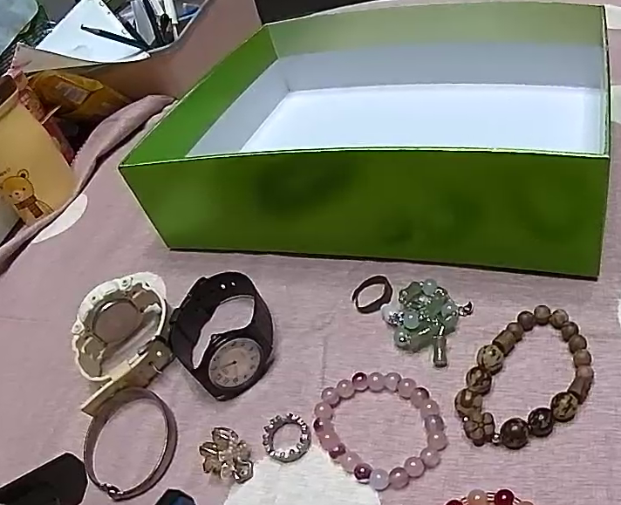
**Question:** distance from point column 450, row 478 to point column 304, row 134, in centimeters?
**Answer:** 29.1cm.

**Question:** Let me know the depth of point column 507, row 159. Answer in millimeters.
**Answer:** 209mm.

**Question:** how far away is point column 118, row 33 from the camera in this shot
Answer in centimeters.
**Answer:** 56.8cm.

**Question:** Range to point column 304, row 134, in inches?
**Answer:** 16.2in.

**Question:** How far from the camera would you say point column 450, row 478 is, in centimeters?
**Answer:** 19.1cm.

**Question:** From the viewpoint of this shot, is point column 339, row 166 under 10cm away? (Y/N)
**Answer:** N.

